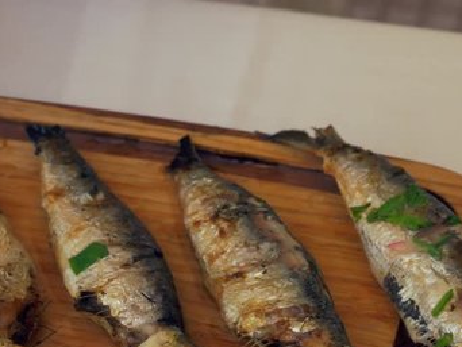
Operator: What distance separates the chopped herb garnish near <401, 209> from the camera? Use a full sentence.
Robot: The depth at the chopped herb garnish near <401, 209> is 57.6 cm.
